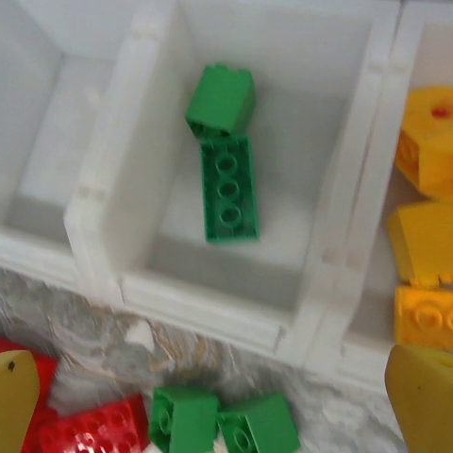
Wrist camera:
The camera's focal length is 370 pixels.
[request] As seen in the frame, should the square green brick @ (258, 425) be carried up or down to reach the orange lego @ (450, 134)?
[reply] Up
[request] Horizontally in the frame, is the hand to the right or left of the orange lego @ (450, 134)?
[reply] Left
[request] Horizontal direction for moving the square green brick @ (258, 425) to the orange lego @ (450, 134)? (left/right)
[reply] Right
